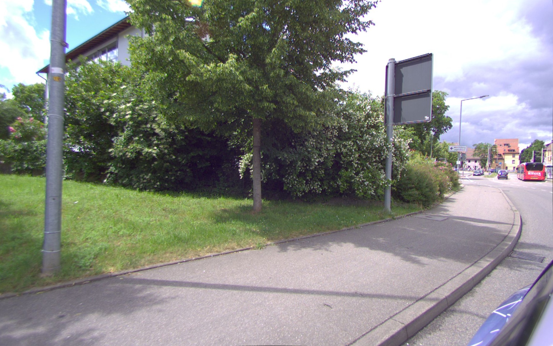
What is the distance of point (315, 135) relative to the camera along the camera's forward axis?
350 inches

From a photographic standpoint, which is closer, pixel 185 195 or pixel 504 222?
pixel 504 222

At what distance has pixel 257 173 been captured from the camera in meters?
9.60

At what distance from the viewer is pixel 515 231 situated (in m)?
6.87

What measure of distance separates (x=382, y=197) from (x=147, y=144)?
8703 mm

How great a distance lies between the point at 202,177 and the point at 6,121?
10749mm

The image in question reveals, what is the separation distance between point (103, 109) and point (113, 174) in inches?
97.7

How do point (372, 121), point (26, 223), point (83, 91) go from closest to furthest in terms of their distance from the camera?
point (26, 223) → point (372, 121) → point (83, 91)

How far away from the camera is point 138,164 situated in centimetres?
1096

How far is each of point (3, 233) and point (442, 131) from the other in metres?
65.1

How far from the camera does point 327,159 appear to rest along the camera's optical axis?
9.23 m

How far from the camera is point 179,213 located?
6913 millimetres

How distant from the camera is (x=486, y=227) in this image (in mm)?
7134

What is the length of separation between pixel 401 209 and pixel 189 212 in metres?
6.39

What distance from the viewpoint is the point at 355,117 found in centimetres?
996

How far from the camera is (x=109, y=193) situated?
9.34 meters

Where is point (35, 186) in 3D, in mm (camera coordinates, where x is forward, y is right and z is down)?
(9376, -7768, 534)

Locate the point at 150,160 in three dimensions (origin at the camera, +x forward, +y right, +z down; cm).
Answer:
(1052, -450, -33)

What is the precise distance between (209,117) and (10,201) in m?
5.40

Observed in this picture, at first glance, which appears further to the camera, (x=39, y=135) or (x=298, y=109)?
(x=39, y=135)

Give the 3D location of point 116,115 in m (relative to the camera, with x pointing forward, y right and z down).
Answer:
(10.82, -5.92, -1.97)

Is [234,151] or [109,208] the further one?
[234,151]

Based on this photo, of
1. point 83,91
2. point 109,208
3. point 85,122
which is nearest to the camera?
point 109,208
